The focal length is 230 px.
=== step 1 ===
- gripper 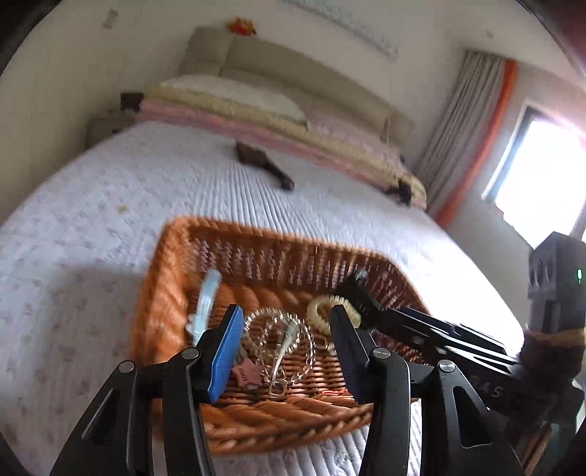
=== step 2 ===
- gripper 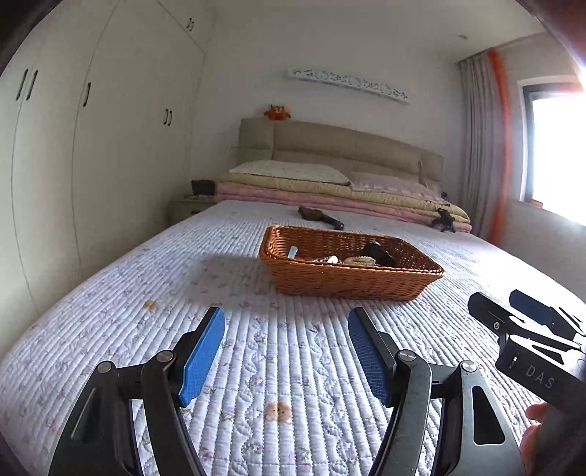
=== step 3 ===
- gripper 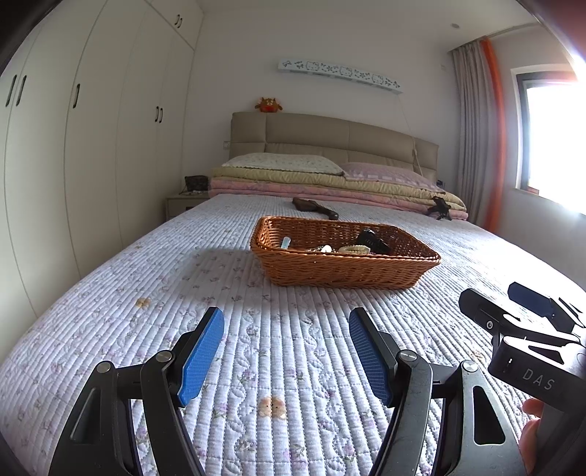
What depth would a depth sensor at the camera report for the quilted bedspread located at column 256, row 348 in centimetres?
about 20.3cm
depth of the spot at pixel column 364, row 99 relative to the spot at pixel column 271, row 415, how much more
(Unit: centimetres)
about 149.8cm
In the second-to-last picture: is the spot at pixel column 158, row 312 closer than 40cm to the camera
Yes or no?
yes
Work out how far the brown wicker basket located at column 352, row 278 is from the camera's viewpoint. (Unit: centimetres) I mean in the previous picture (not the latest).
about 29.4cm
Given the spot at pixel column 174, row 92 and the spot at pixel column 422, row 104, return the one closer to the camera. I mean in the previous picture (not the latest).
the spot at pixel column 174, row 92
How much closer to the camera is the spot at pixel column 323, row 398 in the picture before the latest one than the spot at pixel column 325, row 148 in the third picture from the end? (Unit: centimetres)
84.1cm
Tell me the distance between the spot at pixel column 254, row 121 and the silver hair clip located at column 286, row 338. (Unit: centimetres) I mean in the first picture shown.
about 93.2cm
